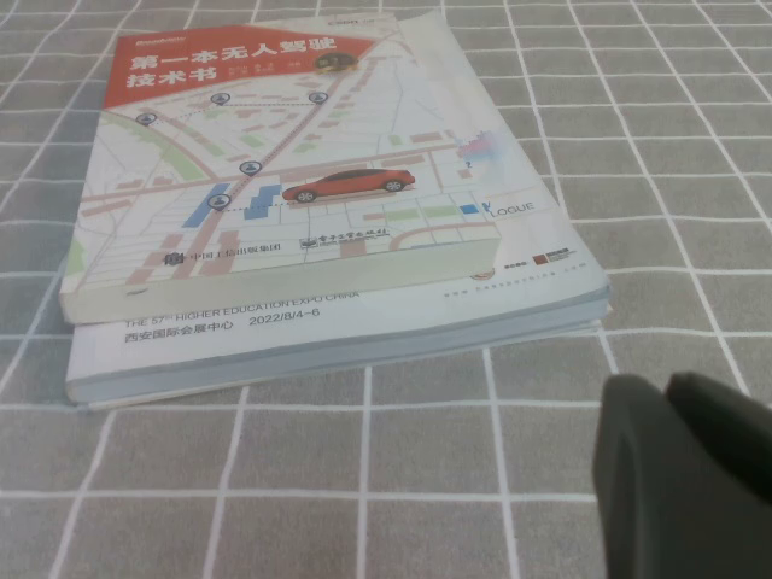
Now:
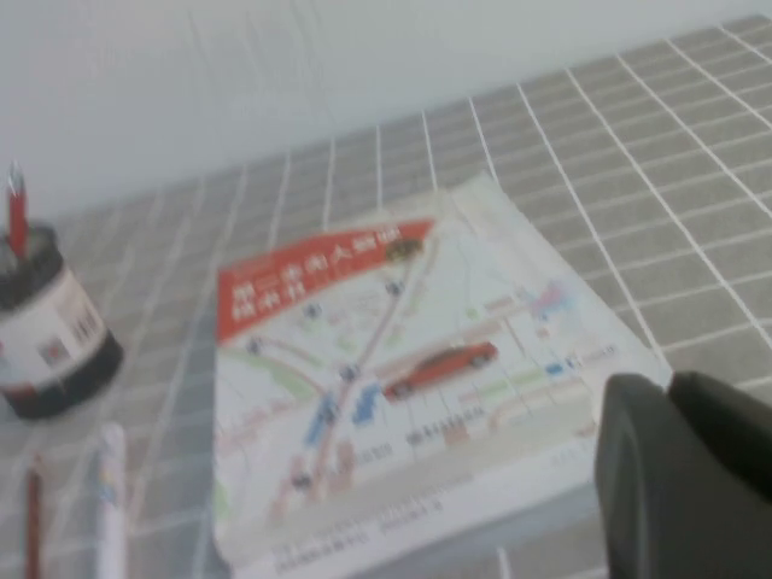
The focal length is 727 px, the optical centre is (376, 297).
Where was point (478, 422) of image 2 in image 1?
[379, 243]
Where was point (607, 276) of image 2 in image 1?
[536, 143]
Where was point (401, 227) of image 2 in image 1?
[336, 39]
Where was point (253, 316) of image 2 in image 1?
[151, 90]
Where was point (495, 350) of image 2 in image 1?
[412, 179]
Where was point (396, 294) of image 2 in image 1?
[317, 104]
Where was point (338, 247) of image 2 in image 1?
[263, 43]
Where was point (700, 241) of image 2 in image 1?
[633, 133]
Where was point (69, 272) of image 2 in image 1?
out of view
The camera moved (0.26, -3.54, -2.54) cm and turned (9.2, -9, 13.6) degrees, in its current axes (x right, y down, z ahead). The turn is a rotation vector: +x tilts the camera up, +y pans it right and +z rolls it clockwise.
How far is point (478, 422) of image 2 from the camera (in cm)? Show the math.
Match in image 1: (379, 243)
Lens distortion: small
Without the rotation = (379, 243) rotated by (-9.2, 9, -13.6) degrees = (494, 346)
Parallax in y = 346 - 422 = -76 px
Pixels from centre = 346 - 297 = 49 px
Depth = (focal length × move down - pixels from centre × move ahead) / parallax = (727 × (-3.54) - 49 × (-2.54)) / (-76) = (-2573.58 - (-124.46)) / (-76) = -2449.12 / (-76) = 32.2 cm
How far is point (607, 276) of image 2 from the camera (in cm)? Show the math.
Match in image 1: (536, 143)
Lens distortion: small
Without the rotation = (536, 143) rotated by (-9.2, 9, -13.6) degrees = (626, 210)
Parallax in y = 210 - 276 = -66 px
Pixels from centre = 210 - 297 = -87 px
Depth = (focal length × move down - pixels from centre × move ahead) / parallax = (727 × (-3.54) - (-87) × (-2.54)) / (-66) = (-2573.58 - 220.98) / (-66) = -2794.56 / (-66) = 42.3 cm
